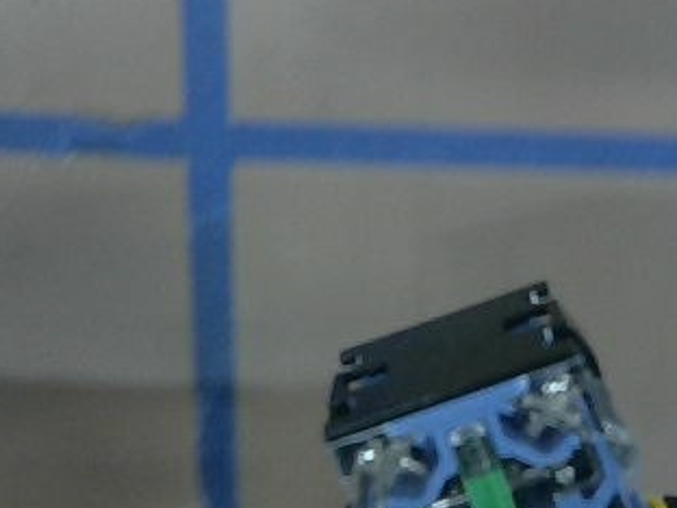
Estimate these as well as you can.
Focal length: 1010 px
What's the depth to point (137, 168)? 23.4 centimetres
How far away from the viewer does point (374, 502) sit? 12.2 centimetres
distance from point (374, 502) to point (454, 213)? 12.2 centimetres
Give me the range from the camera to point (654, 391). 25.2 centimetres
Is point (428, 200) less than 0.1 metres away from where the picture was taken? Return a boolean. False
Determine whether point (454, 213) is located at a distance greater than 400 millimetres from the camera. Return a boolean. False
